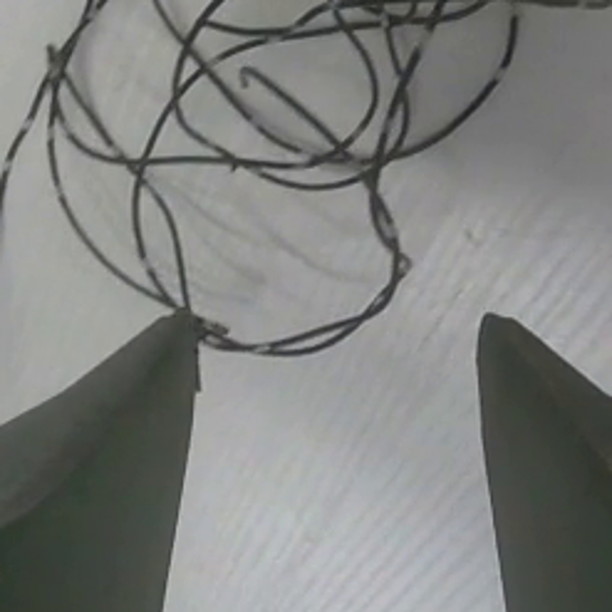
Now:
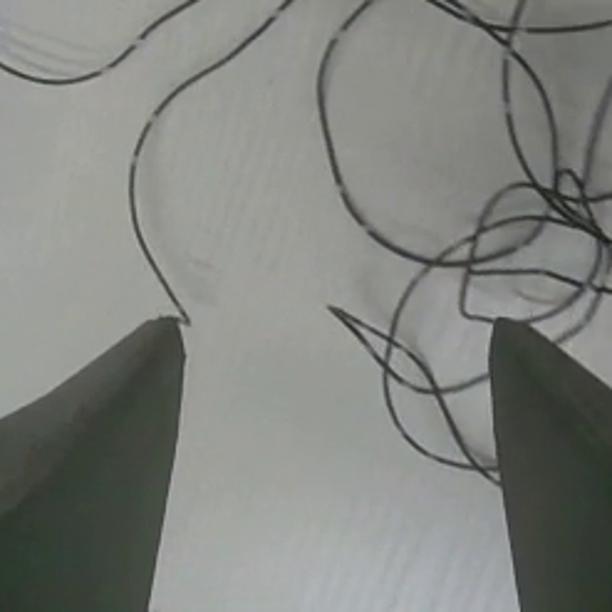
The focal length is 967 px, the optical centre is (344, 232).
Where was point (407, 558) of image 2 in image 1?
out of view
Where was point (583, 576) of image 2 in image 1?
on the gripper
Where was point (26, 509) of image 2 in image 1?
on the gripper
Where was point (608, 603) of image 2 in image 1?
on the gripper
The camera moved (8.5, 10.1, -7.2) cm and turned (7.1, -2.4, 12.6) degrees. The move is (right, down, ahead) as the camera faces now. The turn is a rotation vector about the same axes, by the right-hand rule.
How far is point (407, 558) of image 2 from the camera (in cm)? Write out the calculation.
In image 1: out of view, so can't triangulate
Estimated depth ≈ 30.4 cm
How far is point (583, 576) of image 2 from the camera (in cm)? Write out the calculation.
In image 1: it moves with the camera, so can't triangulate
Estimated depth ≈ 9.3 cm
